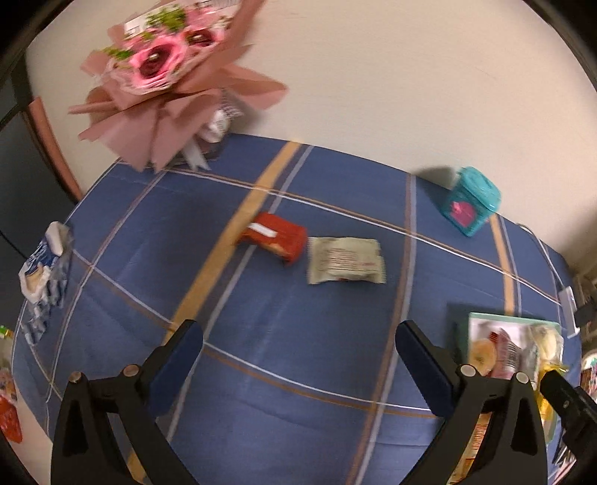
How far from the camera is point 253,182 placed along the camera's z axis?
0.342 meters

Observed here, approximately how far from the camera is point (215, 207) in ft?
1.029

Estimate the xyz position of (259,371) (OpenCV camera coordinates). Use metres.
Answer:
(-0.038, 0.115, 0.207)

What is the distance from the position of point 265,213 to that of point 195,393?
0.224 m

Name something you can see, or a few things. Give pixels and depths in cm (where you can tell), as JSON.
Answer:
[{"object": "pink bouquet", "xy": [160, 74]}, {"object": "red snack pack", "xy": [274, 238], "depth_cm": 26.1}, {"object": "pale wrapper", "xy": [345, 261], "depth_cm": 25.7}]

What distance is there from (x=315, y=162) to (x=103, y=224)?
0.396 meters

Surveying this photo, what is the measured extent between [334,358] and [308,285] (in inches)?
3.40

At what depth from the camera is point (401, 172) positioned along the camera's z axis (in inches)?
14.91

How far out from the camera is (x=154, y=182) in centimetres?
34.5

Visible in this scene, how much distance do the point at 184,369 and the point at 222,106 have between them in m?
0.314

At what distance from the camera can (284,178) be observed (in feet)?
1.146

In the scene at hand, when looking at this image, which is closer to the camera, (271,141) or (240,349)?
(240,349)

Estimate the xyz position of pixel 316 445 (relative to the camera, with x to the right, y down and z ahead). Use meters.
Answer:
(0.019, 0.186, 0.167)

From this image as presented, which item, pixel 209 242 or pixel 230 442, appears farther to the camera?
pixel 209 242

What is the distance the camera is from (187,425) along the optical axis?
0.549 feet

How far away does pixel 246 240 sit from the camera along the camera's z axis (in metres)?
0.284

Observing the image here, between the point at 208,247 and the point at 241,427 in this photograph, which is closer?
the point at 241,427

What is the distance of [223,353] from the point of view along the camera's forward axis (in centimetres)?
21.3
